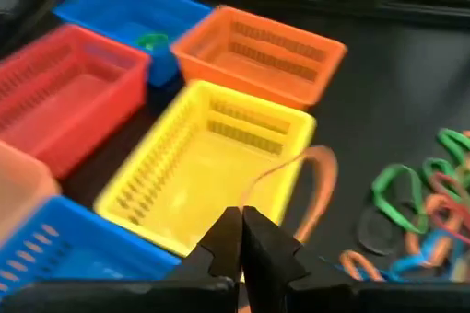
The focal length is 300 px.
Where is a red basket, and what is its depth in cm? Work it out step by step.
Position in the image: (52, 98)
Edges: (16, 52), (99, 142)
Span in the image = sqrt((99 - 16)**2 + (142 - 52)**2) = 122 px
True span ~ 12.2 cm
Distance = focal length * true span / span in the image = 300 * 12.2 / 122 = 30.0 cm
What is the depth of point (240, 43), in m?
0.374
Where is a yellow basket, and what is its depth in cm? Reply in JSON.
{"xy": [225, 133], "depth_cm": 29.9}
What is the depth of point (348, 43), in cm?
41.6
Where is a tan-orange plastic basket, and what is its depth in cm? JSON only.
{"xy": [243, 52], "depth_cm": 37.8}
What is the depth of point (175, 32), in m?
0.398
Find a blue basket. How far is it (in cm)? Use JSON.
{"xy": [67, 245], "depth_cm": 22.4}
